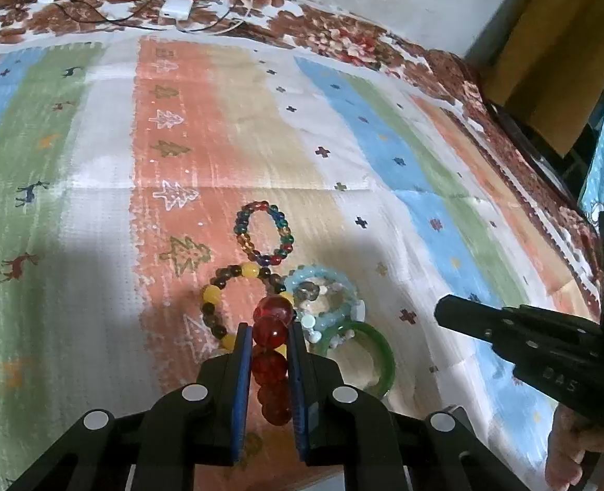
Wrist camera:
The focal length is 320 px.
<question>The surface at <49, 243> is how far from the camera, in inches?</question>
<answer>7.7 in</answer>
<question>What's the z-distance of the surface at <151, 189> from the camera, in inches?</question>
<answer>10.6 in</answer>
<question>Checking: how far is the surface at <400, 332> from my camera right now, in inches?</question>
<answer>11.1 in</answer>
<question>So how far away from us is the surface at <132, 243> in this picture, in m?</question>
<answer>0.230 m</answer>
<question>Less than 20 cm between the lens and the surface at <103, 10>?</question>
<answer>no</answer>
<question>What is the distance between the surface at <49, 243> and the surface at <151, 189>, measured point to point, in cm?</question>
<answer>10.8 cm</answer>
